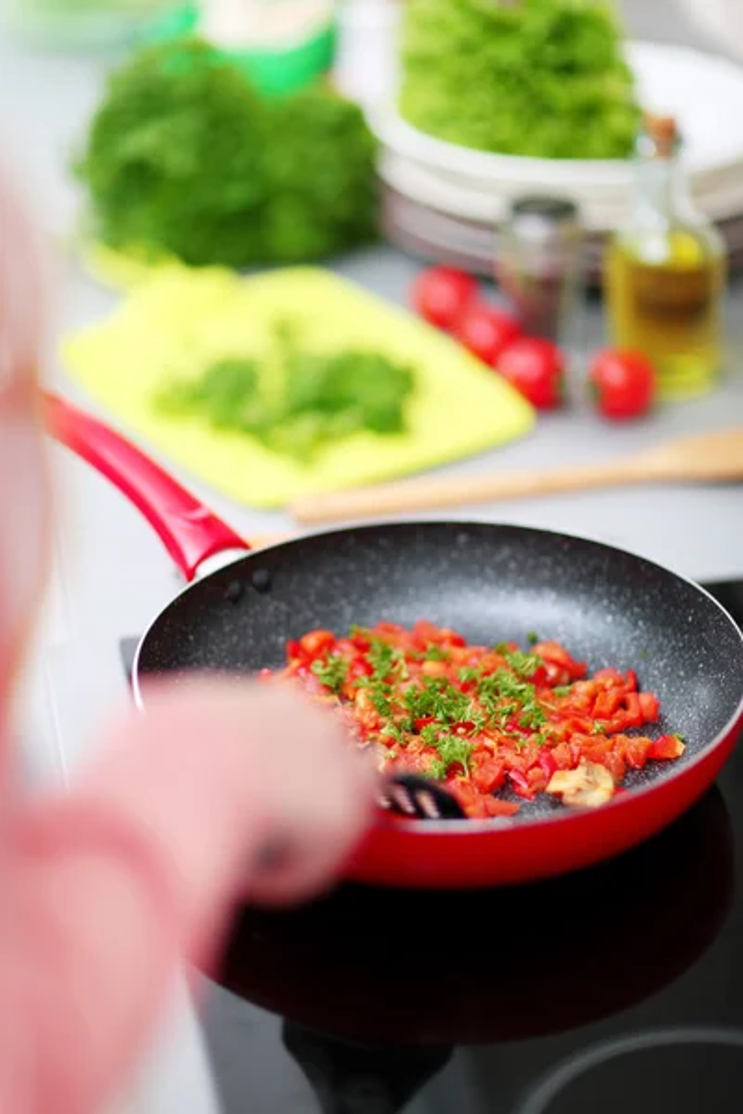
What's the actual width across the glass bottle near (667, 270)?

0.07m.

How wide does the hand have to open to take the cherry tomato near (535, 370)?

0.04m.

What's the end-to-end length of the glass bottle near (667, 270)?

0.16m.

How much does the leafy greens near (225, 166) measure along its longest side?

0.19m.

